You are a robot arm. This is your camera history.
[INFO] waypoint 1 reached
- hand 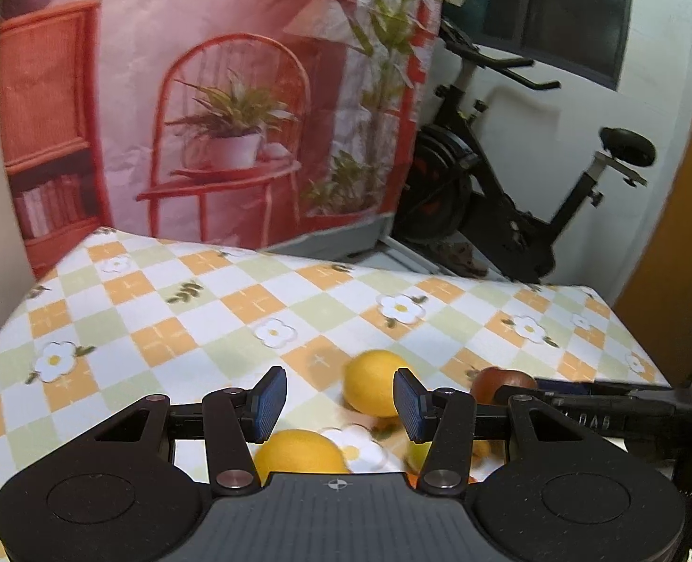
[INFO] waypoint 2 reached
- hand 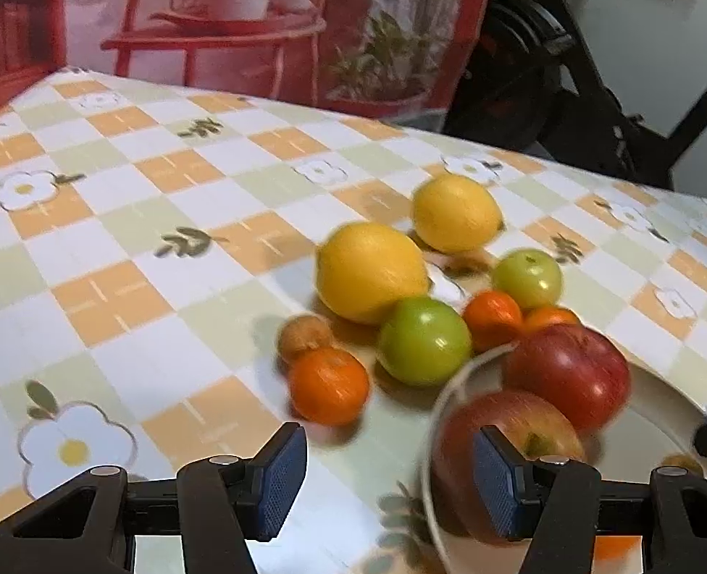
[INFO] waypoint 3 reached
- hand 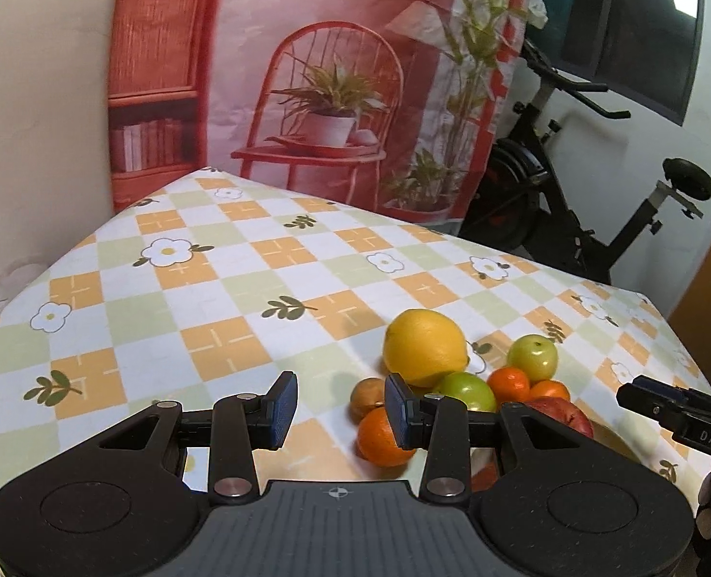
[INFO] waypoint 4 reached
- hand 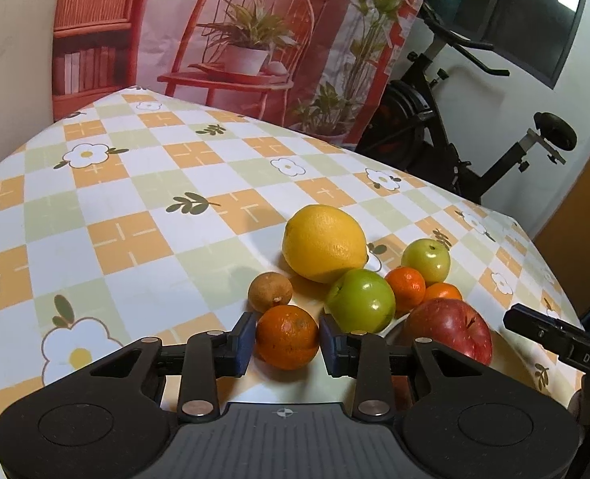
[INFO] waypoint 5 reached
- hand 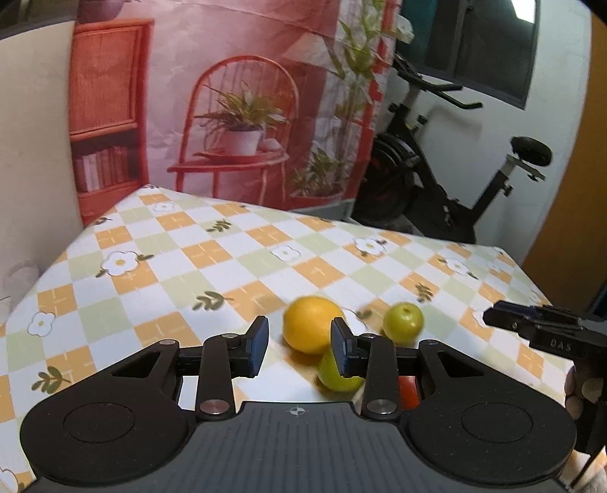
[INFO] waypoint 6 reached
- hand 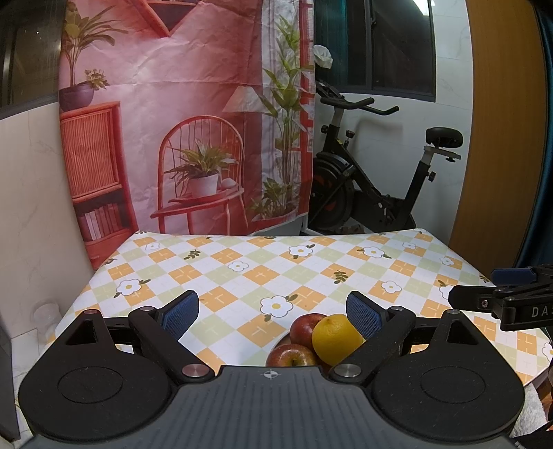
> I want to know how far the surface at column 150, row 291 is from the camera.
0.462 metres
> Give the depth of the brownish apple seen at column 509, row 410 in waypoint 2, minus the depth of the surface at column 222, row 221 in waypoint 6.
-0.971 metres
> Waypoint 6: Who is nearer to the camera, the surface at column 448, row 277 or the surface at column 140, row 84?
The surface at column 448, row 277
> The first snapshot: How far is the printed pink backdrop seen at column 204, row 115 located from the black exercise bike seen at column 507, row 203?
0.927 metres
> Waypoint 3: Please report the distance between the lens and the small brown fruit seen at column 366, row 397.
0.225 metres
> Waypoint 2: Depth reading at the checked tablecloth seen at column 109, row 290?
0.297 metres
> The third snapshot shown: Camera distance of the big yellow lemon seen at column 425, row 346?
0.244 metres
